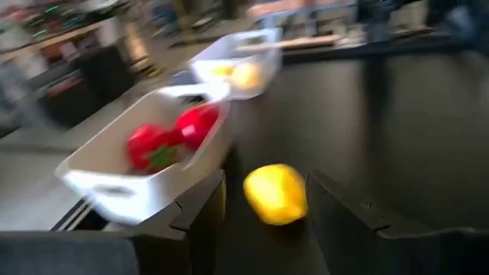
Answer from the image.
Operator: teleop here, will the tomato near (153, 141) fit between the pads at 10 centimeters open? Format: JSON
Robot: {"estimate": true}
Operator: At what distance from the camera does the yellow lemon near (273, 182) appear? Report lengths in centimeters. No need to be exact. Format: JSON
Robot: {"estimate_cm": 23}
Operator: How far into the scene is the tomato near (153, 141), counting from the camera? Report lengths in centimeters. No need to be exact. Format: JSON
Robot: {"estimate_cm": 31}
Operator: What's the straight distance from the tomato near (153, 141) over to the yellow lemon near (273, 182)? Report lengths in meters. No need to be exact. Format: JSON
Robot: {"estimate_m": 0.17}
